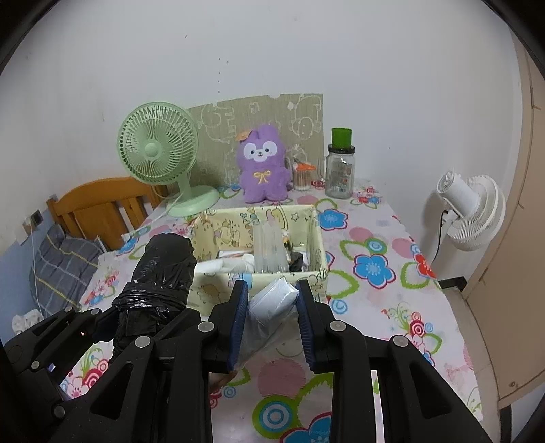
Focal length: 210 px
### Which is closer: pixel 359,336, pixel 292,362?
pixel 359,336

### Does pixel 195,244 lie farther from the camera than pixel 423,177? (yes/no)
no

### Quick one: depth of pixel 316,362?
6.4 cm

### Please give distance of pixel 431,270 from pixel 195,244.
42.4 cm

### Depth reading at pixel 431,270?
30.9 cm

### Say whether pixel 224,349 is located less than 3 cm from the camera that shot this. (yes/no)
no

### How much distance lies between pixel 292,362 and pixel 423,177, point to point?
76.0 cm

